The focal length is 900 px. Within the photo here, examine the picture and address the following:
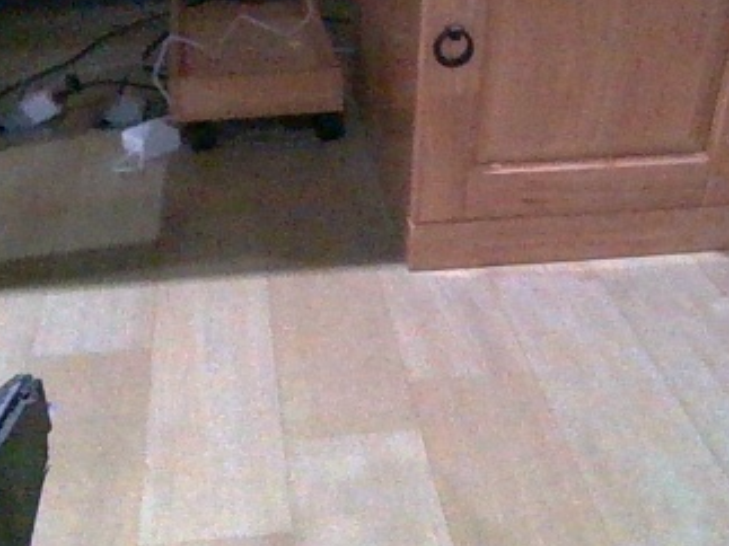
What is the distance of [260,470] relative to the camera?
0.819 meters

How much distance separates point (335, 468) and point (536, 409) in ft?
0.677

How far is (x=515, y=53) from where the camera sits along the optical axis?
0.941m

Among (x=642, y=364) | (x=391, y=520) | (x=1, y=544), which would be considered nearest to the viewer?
(x=1, y=544)

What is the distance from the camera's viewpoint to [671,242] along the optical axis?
1.086m

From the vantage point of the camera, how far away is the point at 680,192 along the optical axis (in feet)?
3.462

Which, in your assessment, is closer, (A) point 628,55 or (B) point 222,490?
(B) point 222,490

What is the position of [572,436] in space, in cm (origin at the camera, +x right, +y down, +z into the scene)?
(19.2, 15.1, 85.6)

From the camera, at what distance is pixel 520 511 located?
0.786 m

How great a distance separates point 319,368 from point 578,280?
1.073 ft

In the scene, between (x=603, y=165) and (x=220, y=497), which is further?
(x=603, y=165)

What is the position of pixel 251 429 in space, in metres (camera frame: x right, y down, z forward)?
(-0.107, 0.147, 0.859)

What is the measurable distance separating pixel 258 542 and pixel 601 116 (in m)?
0.579

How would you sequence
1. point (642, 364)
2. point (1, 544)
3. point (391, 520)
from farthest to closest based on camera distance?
point (642, 364) > point (391, 520) > point (1, 544)

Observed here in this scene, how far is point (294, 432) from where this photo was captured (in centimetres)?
85.8

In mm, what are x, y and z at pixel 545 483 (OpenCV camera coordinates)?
(158, 185, 811)

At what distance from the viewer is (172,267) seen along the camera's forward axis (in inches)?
42.09

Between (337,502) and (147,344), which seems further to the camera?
(147,344)

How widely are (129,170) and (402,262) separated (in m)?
0.440

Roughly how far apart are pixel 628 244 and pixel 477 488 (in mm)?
417

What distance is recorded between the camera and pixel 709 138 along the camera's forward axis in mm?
1022

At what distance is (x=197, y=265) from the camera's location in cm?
107.3

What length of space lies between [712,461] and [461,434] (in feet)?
0.738
